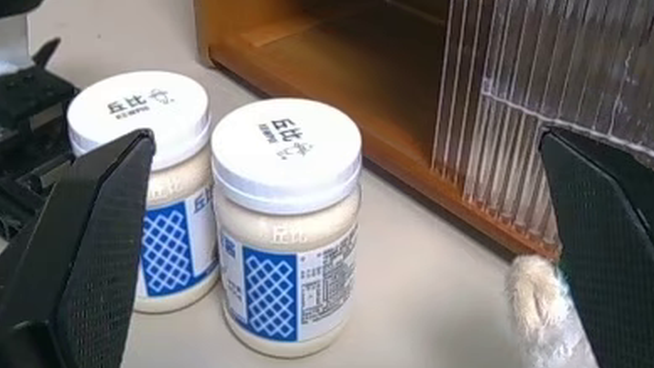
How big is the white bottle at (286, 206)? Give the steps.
Physical span ≈ 9.9 cm
Endpoints: (286, 99), (286, 357)
Span in pixels = 357 - 99 = 258 px
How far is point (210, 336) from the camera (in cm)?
27.1
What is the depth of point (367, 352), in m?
0.26
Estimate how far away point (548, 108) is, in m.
0.26
